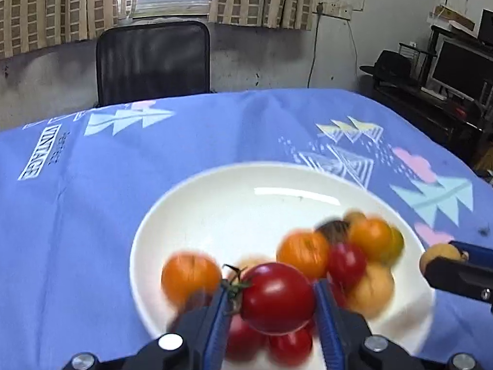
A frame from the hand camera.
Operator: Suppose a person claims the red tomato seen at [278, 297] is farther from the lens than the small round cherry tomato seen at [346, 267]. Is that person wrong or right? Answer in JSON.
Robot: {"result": "wrong"}
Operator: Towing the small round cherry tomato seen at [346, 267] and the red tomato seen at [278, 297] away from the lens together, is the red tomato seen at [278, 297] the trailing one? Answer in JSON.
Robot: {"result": "yes"}
